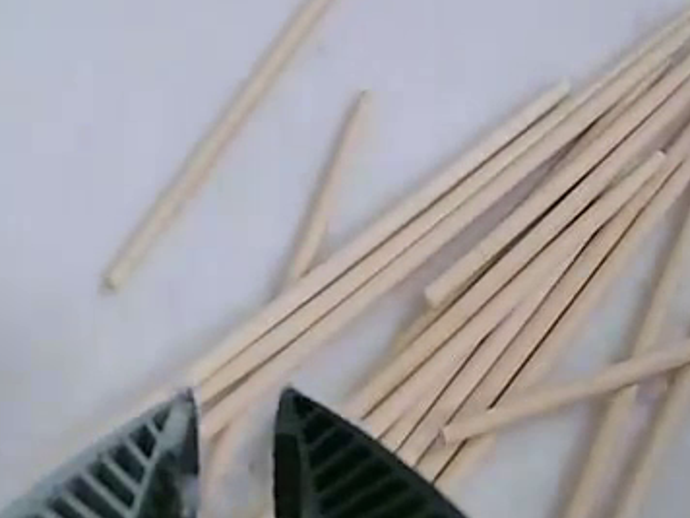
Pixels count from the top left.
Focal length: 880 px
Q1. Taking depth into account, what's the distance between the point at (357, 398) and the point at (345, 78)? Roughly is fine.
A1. 9 cm

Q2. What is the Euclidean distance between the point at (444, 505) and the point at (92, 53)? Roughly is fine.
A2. 19 cm

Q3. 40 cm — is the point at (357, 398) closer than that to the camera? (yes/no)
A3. yes

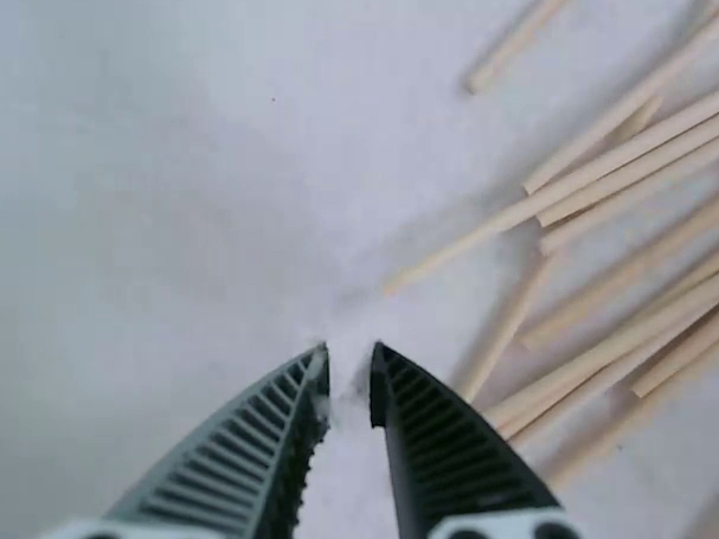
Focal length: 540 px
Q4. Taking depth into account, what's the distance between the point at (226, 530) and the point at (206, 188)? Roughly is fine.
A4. 11 cm

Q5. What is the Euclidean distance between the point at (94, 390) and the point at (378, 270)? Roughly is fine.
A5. 10 cm

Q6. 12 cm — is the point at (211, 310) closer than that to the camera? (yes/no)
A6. no

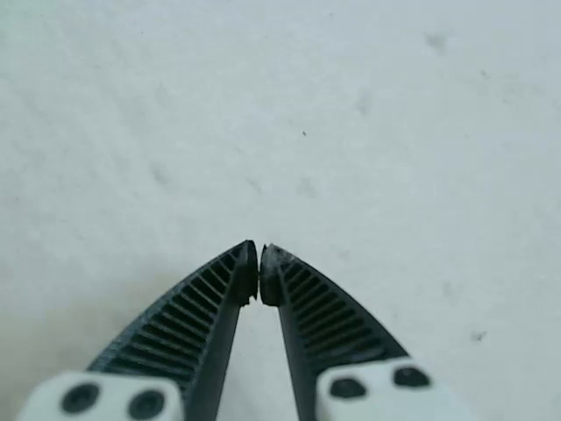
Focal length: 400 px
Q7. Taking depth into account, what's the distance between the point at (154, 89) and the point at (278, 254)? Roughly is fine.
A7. 11 cm

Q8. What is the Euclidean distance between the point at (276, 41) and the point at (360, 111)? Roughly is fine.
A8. 6 cm

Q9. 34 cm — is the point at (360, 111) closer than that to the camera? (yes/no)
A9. yes

